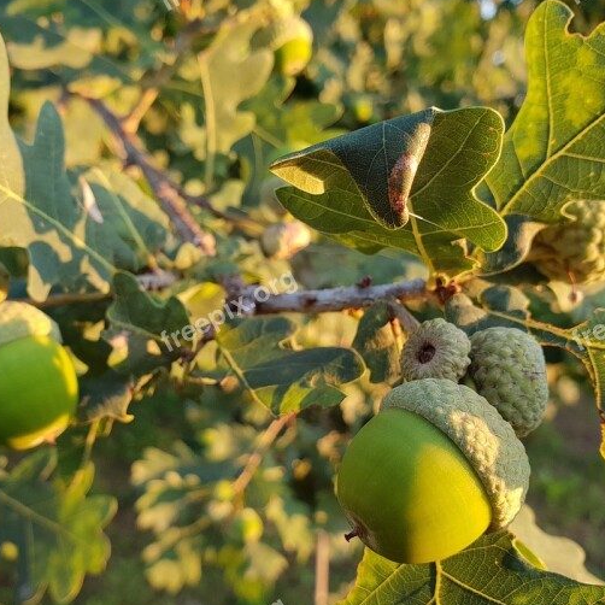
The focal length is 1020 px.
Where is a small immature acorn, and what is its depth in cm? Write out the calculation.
Position in the image: (430, 473)
Edge pixels: (348, 535), (505, 422)
Size in the image = sqrt((505 - 348)**2 + (535 - 422)**2) = 193 px
Real size ~ 2.3 cm
Distance = focal length * real size / size in the image = 1020 * 2.3 / 193 = 12.2 cm
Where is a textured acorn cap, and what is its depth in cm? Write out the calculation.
Position in the image: (473, 438)
Edge pixels: (420, 381), (524, 500)
Size in the image = sqrt((524 - 420)**2 + (500 - 381)**2) = 158 px
Real size ~ 1.9 cm
Distance = focal length * real size / size in the image = 1020 * 1.9 / 158 = 12.3 cm
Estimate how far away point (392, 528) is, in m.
0.117
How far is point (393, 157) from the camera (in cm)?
11.1
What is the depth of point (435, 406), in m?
0.121
